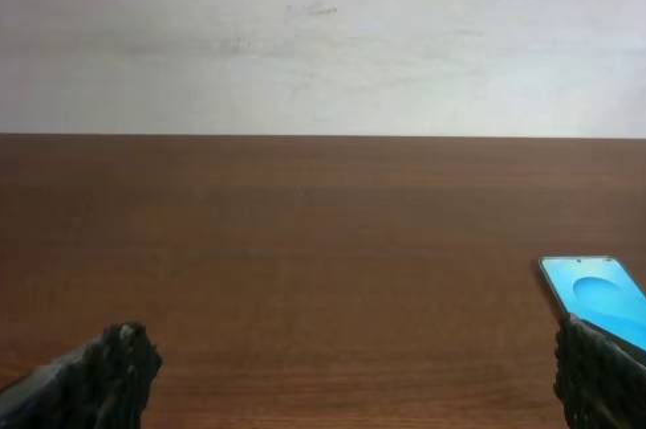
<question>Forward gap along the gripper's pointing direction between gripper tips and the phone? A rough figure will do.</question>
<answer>8 inches</answer>
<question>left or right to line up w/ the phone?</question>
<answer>right</answer>
